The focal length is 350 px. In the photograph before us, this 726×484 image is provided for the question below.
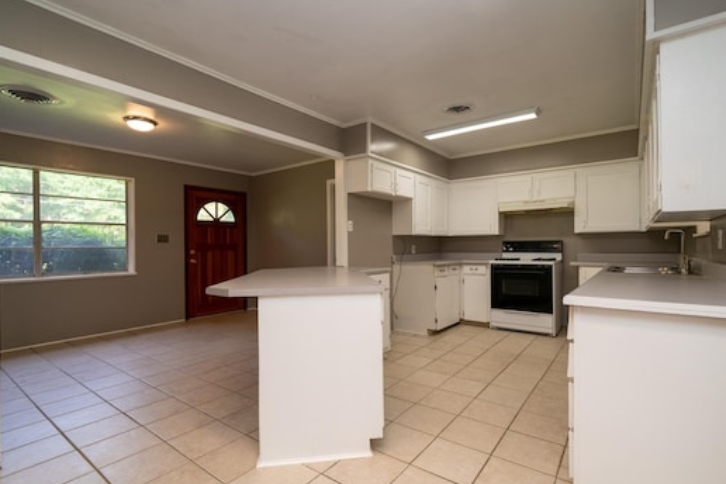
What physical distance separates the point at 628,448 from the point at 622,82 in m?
2.94

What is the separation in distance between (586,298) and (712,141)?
3.00ft

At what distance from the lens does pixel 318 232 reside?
17.9 feet

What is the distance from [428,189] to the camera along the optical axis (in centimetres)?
482

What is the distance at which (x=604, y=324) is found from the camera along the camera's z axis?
1.31m

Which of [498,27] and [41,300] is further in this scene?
[41,300]

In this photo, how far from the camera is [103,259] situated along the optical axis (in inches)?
198

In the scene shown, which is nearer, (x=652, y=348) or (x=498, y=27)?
(x=652, y=348)

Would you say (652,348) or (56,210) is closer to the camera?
(652,348)

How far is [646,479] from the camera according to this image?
1.22 metres

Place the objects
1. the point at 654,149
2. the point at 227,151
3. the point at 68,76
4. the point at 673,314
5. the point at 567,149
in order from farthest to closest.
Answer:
1. the point at 227,151
2. the point at 567,149
3. the point at 68,76
4. the point at 654,149
5. the point at 673,314

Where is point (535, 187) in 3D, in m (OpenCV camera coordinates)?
(2.33, -0.72, 4.50)

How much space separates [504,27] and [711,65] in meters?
1.17

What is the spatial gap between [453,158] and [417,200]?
1.21 meters

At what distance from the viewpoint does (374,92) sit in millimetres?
3201

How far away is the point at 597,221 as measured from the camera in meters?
4.08

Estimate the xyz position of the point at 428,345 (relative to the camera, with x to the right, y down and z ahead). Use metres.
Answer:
(0.77, 1.19, 3.91)

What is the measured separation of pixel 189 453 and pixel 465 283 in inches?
147

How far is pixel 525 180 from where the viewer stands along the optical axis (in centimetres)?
458

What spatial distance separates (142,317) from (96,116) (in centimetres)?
281

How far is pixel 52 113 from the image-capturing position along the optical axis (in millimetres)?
3790

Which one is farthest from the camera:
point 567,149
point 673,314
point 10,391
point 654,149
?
point 567,149

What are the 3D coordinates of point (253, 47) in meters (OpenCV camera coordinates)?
(-0.75, -1.37, 2.53)
